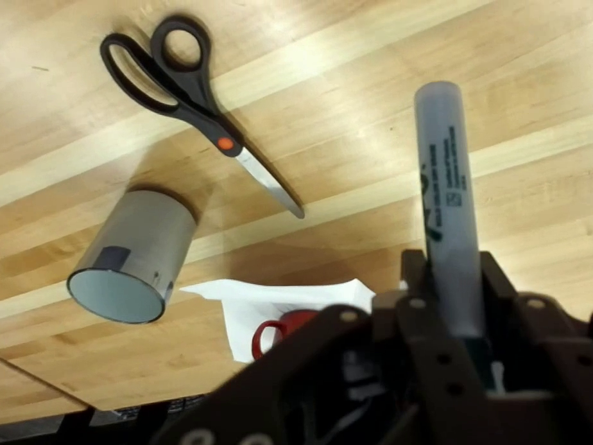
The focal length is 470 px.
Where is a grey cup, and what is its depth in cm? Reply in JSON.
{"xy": [146, 234], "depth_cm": 37.0}
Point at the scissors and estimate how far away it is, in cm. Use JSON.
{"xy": [201, 115], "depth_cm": 33.9}
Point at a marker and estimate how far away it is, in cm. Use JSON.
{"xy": [446, 186], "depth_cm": 15.7}
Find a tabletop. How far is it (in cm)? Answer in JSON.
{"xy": [352, 39], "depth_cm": 30.6}
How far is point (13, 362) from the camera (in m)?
0.678
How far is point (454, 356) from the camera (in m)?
0.097
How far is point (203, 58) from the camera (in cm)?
31.3
